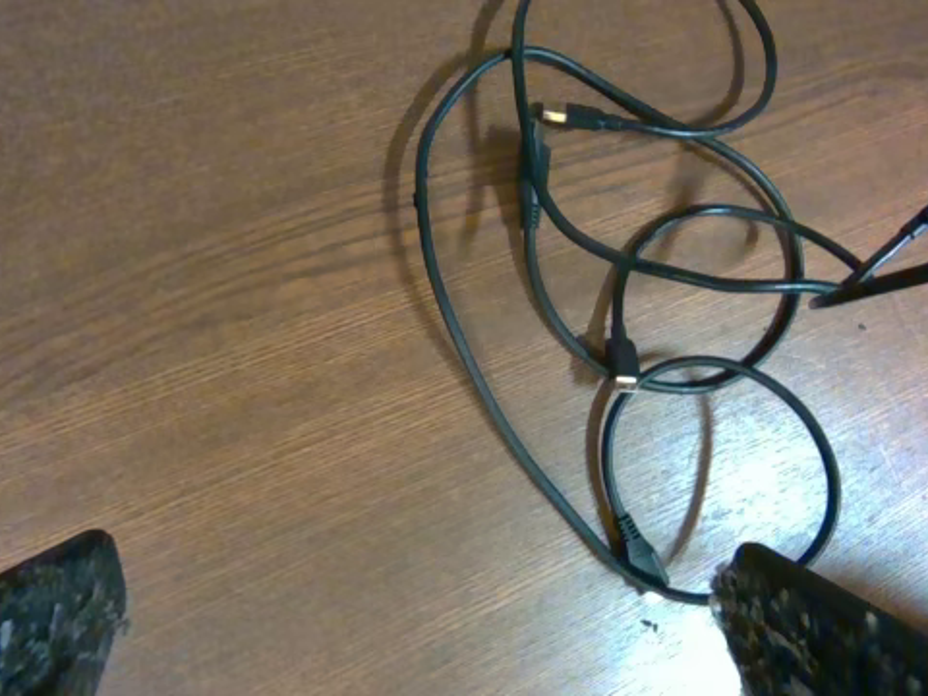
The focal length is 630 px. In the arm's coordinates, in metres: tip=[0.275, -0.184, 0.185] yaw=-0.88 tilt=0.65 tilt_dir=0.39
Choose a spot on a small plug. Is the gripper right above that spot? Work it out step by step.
Small plug: at (642, 559)
Going straight down, the gripper lands at: (337, 491)
Offset right in the image ≈ 0.150 m
Offset up in the image ≈ -0.033 m
Image right, in the arm's axes = (cos(yaw), sin(yaw)) = (cos(-0.88), sin(-0.88)) = (0.637, -0.771)
Image up, in the arm's axes = (-sin(yaw), cos(yaw)) = (0.771, 0.637)
Move = offset right × image right + offset up × image up = 0.150 × (0.637, -0.771) + (-0.033) × (0.771, 0.637) = (0.070, -0.137) m
Goal = tip + move = (0.275, -0.184) + (0.070, -0.137) = (0.345, -0.321) m
Distance to move = √(0.070² + (-0.137)²) = 0.154 m
Lined up (within 0.02 m)? 0.154 ≥ 0.02, so no
